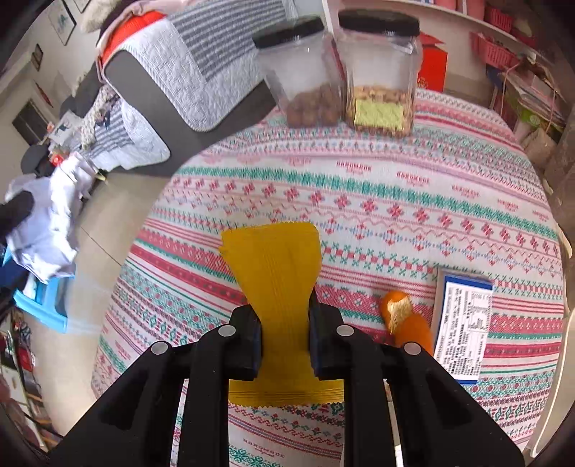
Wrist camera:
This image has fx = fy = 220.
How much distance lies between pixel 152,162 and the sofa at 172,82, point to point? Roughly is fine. 369 mm
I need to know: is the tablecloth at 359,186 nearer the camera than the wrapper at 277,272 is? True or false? False
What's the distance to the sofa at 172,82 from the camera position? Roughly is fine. 331 mm
